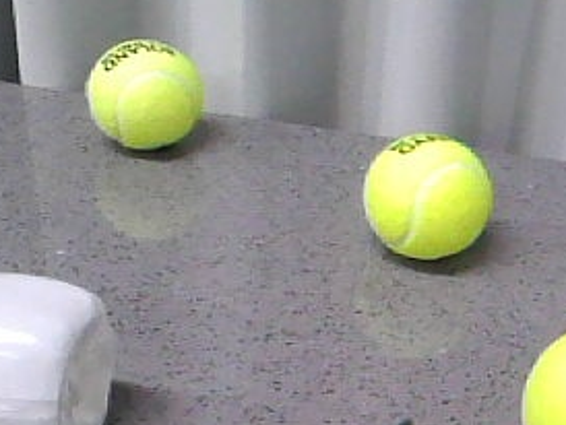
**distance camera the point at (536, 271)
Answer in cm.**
Its depth is about 53.6 cm.

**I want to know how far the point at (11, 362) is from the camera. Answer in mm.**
Roughly 359 mm from the viewpoint.

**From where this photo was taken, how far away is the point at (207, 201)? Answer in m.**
About 0.595 m.

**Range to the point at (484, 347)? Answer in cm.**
It's 47.5 cm away.

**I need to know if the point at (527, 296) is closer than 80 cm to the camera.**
Yes

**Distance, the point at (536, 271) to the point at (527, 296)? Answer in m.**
roughly 0.026 m

